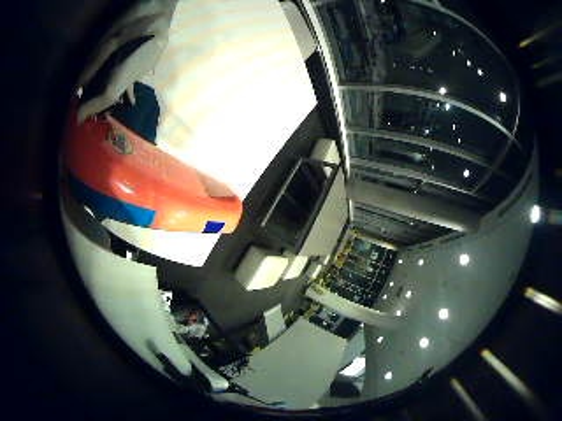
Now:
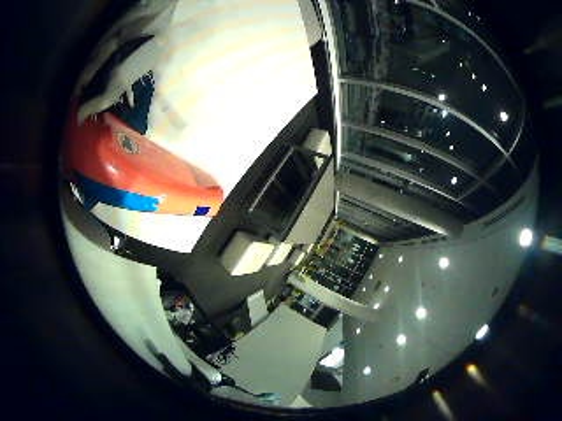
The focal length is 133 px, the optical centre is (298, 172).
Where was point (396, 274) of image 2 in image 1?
[417, 278]
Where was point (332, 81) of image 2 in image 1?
[332, 90]
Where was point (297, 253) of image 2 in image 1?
[314, 266]
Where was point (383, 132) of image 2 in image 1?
[390, 134]
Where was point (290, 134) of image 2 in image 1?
[295, 146]
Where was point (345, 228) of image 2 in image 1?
[361, 237]
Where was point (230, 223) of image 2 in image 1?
[244, 237]
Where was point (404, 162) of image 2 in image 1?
[415, 162]
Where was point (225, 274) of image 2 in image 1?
[240, 289]
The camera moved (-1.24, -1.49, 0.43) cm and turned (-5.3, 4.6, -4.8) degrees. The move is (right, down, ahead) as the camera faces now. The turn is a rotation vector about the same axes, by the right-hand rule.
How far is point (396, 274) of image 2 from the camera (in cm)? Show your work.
Same point in image 1: (417, 278)
Lens distortion: too large to triangulate
Estimated depth ≈ 299.2 cm
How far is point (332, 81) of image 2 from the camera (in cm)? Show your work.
Same point in image 1: (332, 90)
Lens distortion: too large to triangulate
Estimated depth ≈ 163.7 cm
